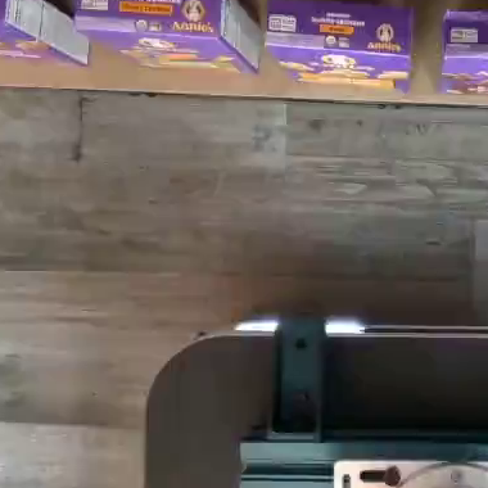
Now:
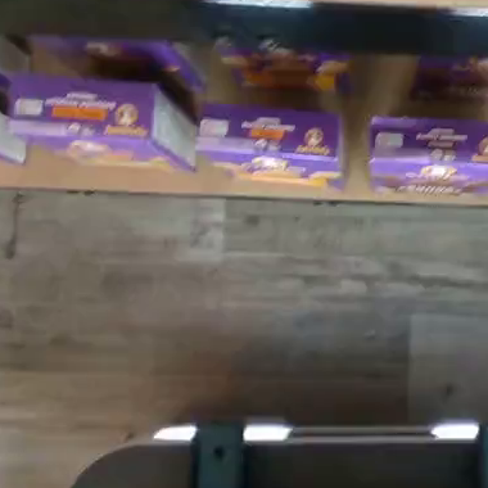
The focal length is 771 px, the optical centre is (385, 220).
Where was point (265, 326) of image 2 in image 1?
[329, 231]
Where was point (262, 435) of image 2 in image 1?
[342, 329]
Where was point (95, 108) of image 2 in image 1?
[162, 3]
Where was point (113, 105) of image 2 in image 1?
[180, 1]
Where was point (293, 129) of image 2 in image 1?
[362, 25]
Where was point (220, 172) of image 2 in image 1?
[284, 73]
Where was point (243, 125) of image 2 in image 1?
[312, 20]
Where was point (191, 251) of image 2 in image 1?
[255, 155]
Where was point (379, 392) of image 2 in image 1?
[443, 296]
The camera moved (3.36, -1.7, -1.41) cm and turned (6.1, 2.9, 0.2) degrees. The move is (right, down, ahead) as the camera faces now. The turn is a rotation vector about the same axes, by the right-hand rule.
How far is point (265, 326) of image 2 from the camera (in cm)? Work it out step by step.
Match in image 1: (329, 231)
Lens distortion: small
Corrected for the turn = (329, 231) rotated by (-6.1, -2.9, -0.2) degrees = (289, 314)
Disparity in x = 289 - 265 = 24 px
Pixels from centre = 289 - 385 = -96 px
Depth = (focal length * move right - pixels from centre * move ahead) / disparity = (771 * 3.36 - (-96) * (-1.41)) / 24 = (2590.56 - 135.36) / 24 = 2455.2 / 24 = 102.3 cm
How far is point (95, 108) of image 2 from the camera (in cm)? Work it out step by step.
Match in image 1: (162, 3)
Lens distortion: small
Corrected for the turn = (162, 3) rotated by (-6.1, -2.9, -0.2) degrees = (124, 87)
Disparity in x = 124 - 95 = 29 px
Pixels from centre = 124 - 385 = -261 px
Depth = (focal length * move right - pixels from centre * move ahead) / disparity = (771 * 3.36 - (-261) * (-1.41)) / 29 = (2590.56 - 368.01) / 29 = 2222.55 / 29 = 76.6 cm
